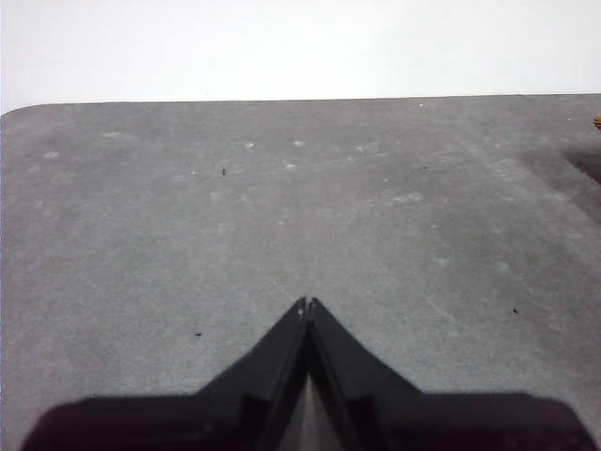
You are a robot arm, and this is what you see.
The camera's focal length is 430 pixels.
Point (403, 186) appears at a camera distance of 45.9 cm.
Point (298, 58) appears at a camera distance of 68.1 cm.
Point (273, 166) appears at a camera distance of 49.7 cm.
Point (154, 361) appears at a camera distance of 25.9 cm.
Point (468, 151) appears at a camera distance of 53.8 cm.
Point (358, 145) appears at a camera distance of 55.6 cm.
